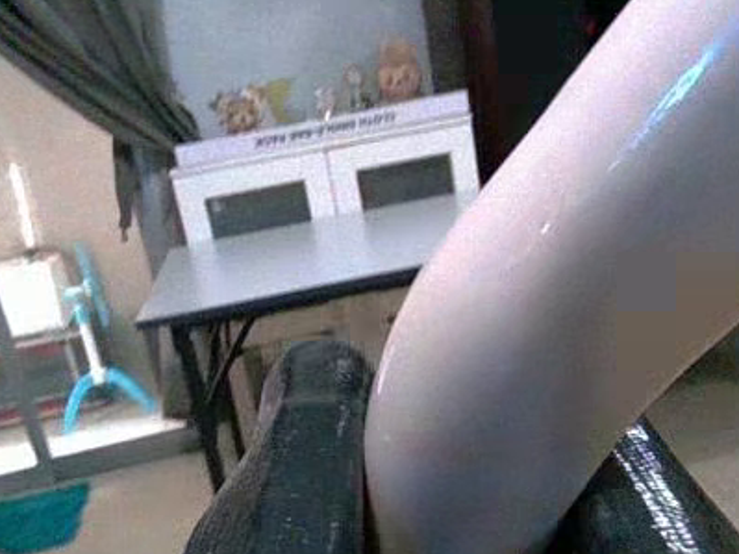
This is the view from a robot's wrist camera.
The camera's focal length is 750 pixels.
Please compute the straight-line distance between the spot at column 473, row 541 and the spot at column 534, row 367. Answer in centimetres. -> About 1.7cm
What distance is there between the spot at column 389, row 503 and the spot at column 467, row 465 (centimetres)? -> About 0.8cm
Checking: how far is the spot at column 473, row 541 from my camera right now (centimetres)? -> About 6.3cm
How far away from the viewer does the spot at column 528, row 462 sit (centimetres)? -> About 5.9cm
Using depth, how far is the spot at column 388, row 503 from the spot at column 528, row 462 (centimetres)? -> About 1.3cm
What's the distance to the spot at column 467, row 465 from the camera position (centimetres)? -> About 6.0cm
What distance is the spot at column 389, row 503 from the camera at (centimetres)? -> About 6.4cm
